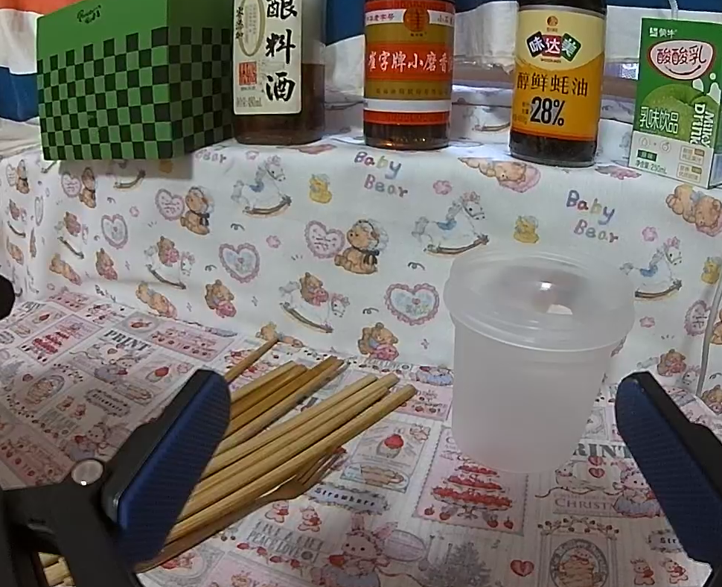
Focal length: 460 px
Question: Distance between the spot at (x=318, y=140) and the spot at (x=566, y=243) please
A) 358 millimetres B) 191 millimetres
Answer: B

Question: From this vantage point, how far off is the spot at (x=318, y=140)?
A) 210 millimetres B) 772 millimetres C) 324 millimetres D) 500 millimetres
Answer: C

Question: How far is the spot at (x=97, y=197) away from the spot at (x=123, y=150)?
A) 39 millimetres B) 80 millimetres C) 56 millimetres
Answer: B

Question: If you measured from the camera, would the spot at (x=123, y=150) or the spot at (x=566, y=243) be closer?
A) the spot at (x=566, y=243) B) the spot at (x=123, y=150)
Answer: A

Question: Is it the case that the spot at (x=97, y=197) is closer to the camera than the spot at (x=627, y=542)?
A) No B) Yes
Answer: A

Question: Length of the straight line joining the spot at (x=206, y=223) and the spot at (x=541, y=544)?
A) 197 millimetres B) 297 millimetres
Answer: B

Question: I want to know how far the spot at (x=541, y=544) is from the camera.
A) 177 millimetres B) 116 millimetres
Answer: A

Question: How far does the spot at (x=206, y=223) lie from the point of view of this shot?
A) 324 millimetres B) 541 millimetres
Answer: A

